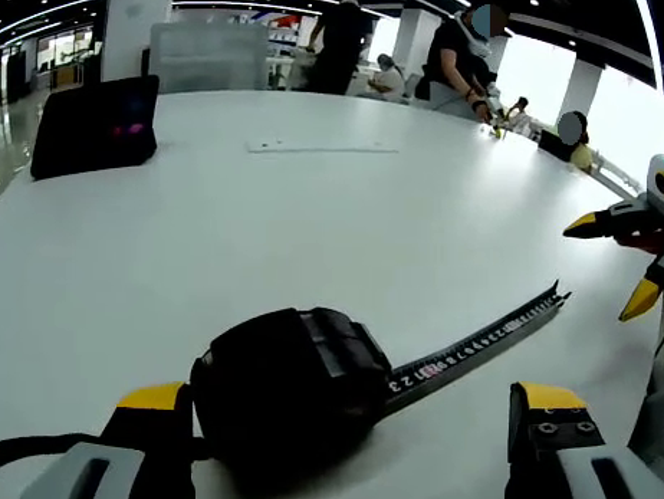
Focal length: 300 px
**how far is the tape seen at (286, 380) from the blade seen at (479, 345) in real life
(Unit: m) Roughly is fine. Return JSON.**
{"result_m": 0.17}

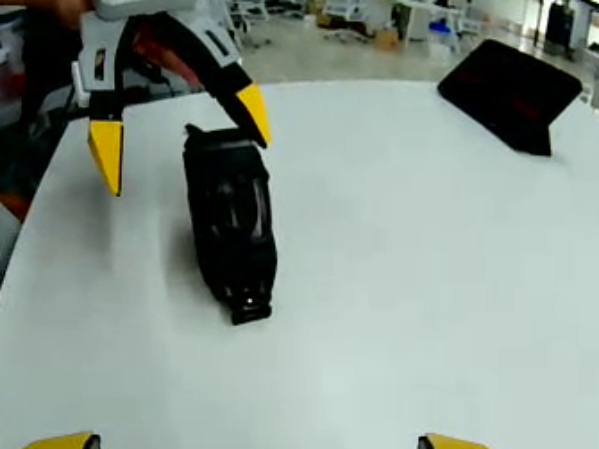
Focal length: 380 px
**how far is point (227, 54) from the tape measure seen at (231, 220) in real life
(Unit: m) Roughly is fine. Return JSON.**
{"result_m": 0.14}

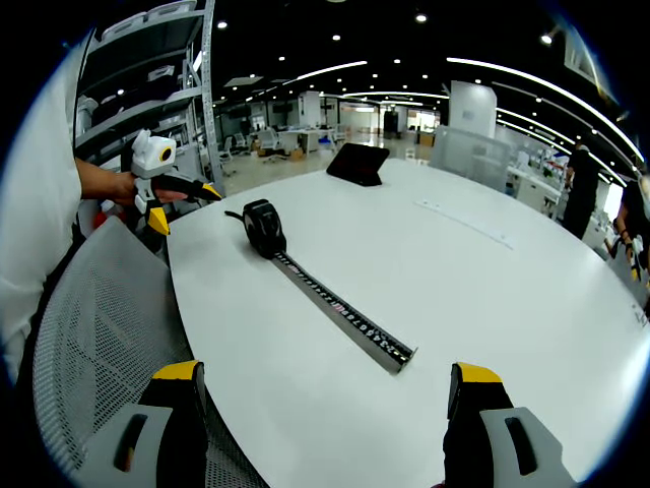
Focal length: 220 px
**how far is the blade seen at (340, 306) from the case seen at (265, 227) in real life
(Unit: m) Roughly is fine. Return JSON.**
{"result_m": 0.17}

